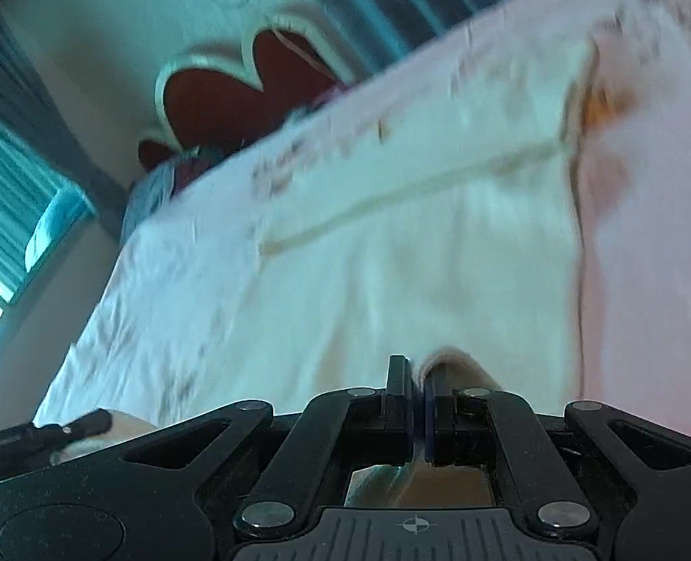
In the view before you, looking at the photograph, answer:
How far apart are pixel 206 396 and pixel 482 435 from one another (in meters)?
0.432

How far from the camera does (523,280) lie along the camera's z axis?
0.959 ft

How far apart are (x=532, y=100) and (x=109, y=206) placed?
2592 mm

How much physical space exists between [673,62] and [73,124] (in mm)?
2899

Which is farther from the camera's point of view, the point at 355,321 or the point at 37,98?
the point at 37,98

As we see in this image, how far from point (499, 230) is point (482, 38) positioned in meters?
0.409

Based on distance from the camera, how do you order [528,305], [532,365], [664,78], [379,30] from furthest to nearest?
[379,30] → [664,78] → [528,305] → [532,365]

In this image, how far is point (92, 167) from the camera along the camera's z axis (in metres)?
2.490

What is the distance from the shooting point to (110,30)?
85.22 inches

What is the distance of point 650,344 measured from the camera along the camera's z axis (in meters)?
0.208

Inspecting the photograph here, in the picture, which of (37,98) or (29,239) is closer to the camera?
(37,98)

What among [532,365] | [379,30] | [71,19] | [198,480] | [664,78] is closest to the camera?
[198,480]

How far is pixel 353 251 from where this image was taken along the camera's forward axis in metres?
0.465

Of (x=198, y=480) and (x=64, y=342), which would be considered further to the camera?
(x=64, y=342)

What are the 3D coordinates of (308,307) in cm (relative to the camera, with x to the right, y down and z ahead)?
(-3.4, 2.4, 45.4)

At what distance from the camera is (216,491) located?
6.9 cm

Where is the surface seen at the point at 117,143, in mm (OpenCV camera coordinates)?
(-1345, -760, 2629)

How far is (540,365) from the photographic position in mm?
245

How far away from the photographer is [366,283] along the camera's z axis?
1.357ft

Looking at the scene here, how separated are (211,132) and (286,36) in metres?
0.686

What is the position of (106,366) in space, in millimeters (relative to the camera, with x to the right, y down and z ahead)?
(-416, 151, 792)

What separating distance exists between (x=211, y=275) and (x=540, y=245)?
51.7 cm

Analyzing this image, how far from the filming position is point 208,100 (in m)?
2.257
